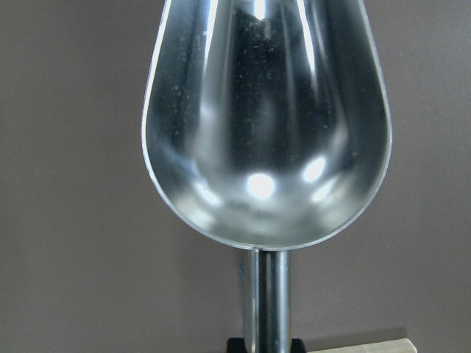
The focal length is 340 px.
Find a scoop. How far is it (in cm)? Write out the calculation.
Pixel: (267, 139)
Opposite edges: (151, 176), (383, 176)
Size in pixels = 383 − 151 = 232 px
Physical size ≈ 9.1 cm
Distance from the camera = focal length × physical size ÷ size in pixels = 340 × 9.1 ÷ 232 = 13.3 cm
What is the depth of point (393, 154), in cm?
28.1
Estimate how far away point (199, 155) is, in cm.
14.0
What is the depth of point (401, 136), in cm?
28.0
